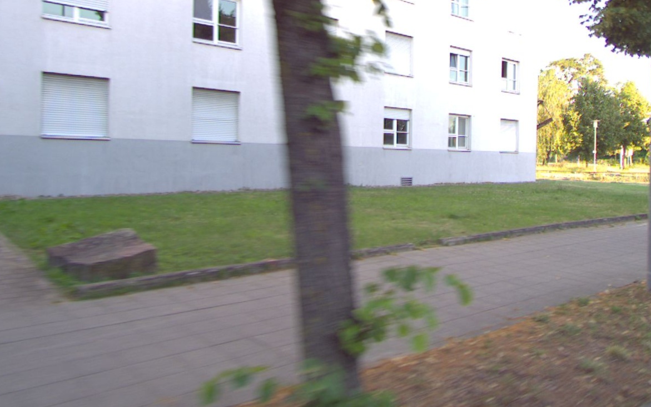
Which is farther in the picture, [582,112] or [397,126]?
[582,112]

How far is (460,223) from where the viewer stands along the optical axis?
1035 centimetres

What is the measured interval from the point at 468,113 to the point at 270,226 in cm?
1601

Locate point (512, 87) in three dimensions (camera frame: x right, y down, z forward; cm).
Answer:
(878, -522, 2526)

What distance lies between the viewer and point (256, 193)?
47.4ft

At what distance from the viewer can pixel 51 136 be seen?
13176 millimetres

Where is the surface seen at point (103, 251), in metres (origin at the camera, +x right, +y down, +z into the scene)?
(-2.41, 0.49, 6.14)

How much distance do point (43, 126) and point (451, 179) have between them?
15.2 metres

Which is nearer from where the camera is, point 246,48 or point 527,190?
point 246,48

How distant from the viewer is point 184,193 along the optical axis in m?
13.9

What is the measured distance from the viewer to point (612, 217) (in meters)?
12.0

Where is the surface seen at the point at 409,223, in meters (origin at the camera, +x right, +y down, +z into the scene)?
(1.50, 0.35, 9.80)

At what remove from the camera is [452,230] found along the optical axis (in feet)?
30.5

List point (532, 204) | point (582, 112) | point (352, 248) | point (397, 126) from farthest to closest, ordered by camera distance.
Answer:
point (582, 112)
point (397, 126)
point (532, 204)
point (352, 248)

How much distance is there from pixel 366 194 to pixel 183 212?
5841mm

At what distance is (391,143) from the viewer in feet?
67.0

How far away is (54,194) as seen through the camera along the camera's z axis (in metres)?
13.3

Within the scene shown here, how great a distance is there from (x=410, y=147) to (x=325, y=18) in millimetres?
18580

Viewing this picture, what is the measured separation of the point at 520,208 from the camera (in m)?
12.5

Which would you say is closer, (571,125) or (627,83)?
(571,125)

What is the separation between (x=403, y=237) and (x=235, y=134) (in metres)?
9.08

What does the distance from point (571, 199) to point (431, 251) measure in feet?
33.2

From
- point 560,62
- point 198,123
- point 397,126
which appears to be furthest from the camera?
point 560,62
